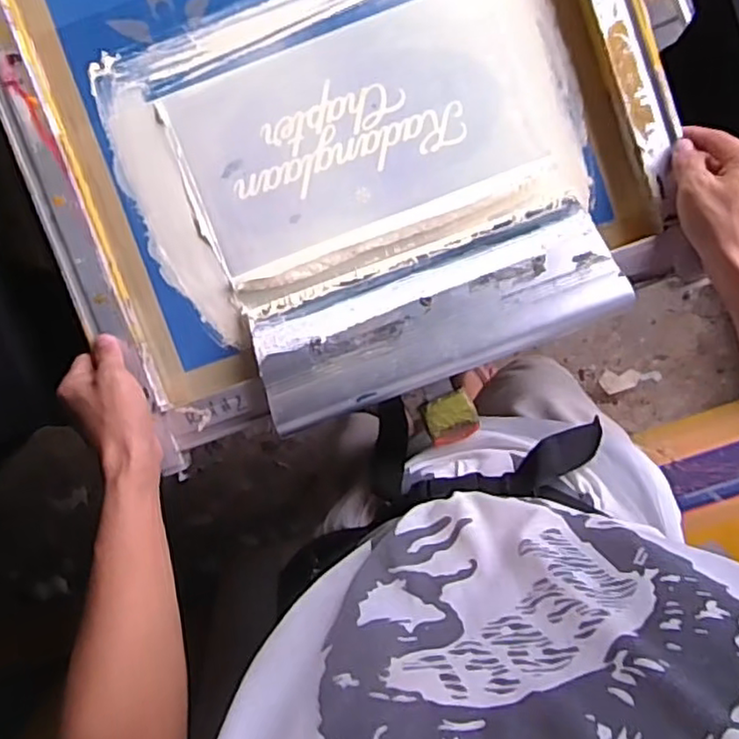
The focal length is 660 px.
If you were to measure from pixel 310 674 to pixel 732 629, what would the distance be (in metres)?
0.217

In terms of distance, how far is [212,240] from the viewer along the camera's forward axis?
589 millimetres

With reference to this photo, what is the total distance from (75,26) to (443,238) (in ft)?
1.196

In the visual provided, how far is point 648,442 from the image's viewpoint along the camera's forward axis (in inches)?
58.73

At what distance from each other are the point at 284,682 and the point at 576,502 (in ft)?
0.899

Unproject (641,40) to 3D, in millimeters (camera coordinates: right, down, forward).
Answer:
(225, -272, 546)

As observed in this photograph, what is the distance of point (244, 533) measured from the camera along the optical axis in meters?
1.538

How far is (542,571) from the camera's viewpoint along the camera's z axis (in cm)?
39.4

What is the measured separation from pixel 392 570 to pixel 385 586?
0.71 inches

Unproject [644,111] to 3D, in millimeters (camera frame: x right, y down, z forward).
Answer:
(230, -216, 551)

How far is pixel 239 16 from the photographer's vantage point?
1.876 feet

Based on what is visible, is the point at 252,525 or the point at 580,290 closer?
the point at 580,290

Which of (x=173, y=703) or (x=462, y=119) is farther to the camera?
(x=462, y=119)

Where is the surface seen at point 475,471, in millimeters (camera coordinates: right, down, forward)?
(88, 85, 547)

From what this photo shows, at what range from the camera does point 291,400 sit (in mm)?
545

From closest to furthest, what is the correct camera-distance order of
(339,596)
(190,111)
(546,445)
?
(339,596), (546,445), (190,111)

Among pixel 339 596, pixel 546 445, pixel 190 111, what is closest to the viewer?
pixel 339 596

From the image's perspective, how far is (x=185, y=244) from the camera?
0.588m

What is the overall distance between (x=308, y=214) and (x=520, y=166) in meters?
0.191

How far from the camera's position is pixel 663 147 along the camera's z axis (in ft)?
1.804

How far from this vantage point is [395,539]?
474 mm

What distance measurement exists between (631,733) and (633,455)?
403 mm

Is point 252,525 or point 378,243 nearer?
point 378,243
